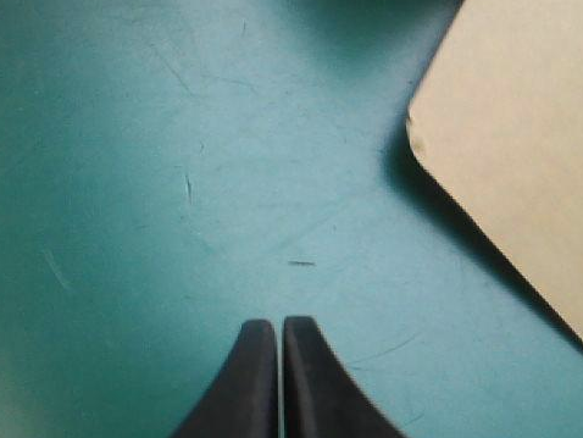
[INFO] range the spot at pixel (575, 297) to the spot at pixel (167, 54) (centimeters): 17.7
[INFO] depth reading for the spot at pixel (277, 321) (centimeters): 21.4
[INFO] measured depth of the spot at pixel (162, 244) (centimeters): 21.6
